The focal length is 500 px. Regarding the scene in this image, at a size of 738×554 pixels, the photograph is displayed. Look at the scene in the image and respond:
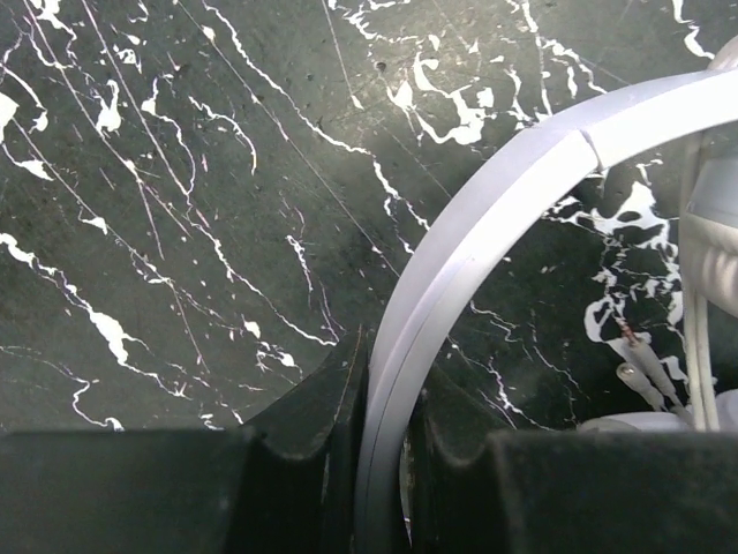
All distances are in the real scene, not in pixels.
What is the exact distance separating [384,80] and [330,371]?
0.140 metres

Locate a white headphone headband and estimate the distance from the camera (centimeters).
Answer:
(512,196), 8.1 centimeters

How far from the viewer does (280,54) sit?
205 millimetres

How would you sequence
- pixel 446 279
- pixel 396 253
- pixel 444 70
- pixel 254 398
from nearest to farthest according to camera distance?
pixel 446 279
pixel 444 70
pixel 396 253
pixel 254 398

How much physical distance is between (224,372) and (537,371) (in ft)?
0.499

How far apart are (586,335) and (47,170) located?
255mm

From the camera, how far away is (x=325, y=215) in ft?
0.728

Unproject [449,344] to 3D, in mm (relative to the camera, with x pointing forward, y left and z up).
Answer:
(235, -38, -32)

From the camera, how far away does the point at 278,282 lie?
0.231 meters

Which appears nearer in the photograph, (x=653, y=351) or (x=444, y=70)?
(x=444, y=70)

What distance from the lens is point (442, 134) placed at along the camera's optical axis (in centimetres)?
21.0

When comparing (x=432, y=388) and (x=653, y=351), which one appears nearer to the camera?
(x=432, y=388)

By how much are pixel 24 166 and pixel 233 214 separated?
0.093m

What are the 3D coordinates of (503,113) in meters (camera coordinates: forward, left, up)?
(0.206, -0.056, 0.068)

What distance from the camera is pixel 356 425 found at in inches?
3.77

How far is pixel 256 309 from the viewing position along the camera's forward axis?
23.6 cm

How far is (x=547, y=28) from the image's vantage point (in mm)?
197

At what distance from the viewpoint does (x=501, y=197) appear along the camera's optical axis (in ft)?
0.268
